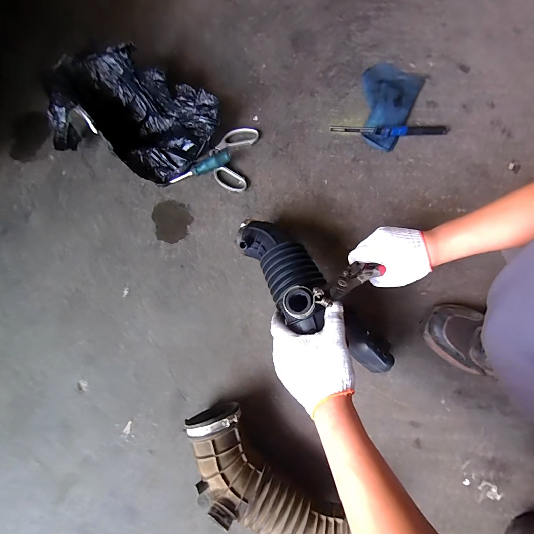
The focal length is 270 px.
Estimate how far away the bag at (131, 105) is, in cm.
62.0
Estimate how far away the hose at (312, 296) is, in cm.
45.9
